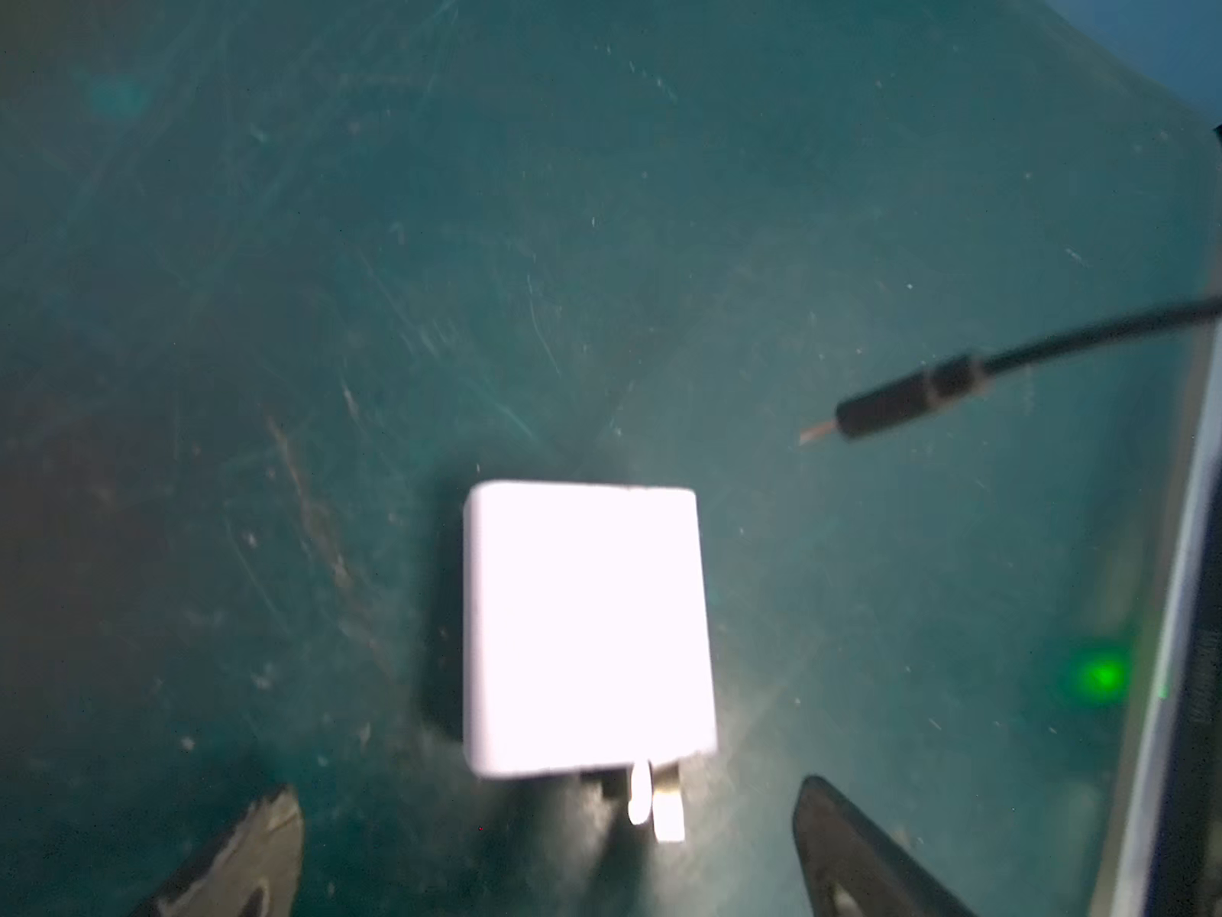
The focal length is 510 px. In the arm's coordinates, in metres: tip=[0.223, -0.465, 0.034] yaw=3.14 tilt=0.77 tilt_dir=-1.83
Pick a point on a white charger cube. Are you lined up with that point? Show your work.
White charger cube: at (585, 626)
Spot straight below the gripper: (547, 786)
Offset right in the picture ≈ 0.006 m
Offset up in the picture ≈ 0.027 m
Picture right, in the arm's axes = (cos(yaw), sin(yaw)) = (cos(3.14), sin(3.14)) = (-1.000, 0.002)
Picture up, in the arm's axes = (-sin(yaw), cos(yaw)) = (-0.002, -1.000)
Move = offset right · picture right + offset up · picture up = 0.006 · (-1.000, 0.002) + 0.027 · (-0.002, -1.000) = (-0.006, -0.027) m
Goal = tip + move = (0.223, -0.465) + (-0.006, -0.027) = (0.217, -0.492) m
Distance to move = √((-0.006)² + (-0.027)²) = 0.028 m
Lined up (within 0.02 m)? 0.028 ≥ 0.02, so no
